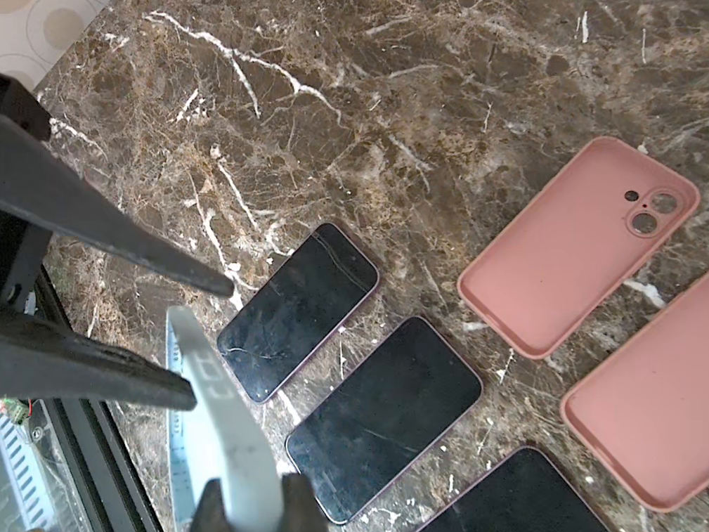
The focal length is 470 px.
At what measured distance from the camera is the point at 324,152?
432 mm

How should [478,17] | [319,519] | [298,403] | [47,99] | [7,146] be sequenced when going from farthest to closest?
[47,99]
[478,17]
[298,403]
[7,146]
[319,519]

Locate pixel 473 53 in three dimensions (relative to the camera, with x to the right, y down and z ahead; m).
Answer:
(0.097, -0.171, 0.421)

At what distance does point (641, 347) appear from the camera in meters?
0.350

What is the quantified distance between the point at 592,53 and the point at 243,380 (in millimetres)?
370

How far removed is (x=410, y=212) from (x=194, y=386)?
0.309 meters

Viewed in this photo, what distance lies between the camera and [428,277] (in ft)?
1.278

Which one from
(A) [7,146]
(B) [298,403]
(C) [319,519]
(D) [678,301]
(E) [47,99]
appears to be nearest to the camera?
(C) [319,519]

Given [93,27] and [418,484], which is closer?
[418,484]

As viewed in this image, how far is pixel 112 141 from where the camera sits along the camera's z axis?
0.497 meters

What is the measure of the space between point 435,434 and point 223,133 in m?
0.321

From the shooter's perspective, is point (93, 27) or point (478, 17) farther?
point (93, 27)

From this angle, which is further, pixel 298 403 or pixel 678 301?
pixel 298 403

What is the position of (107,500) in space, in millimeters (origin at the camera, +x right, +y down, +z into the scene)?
(-226, 201, 407)

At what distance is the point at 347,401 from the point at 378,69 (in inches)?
10.85

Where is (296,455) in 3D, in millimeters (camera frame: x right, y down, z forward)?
(-49, 138, 378)

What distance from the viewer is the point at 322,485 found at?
0.369 metres

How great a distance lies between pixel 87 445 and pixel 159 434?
82 millimetres

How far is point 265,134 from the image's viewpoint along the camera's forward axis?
1.479 feet

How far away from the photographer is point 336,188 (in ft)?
1.385

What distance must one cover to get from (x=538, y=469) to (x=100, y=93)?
559 mm

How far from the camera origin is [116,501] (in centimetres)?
40.3

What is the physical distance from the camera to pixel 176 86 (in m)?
0.492
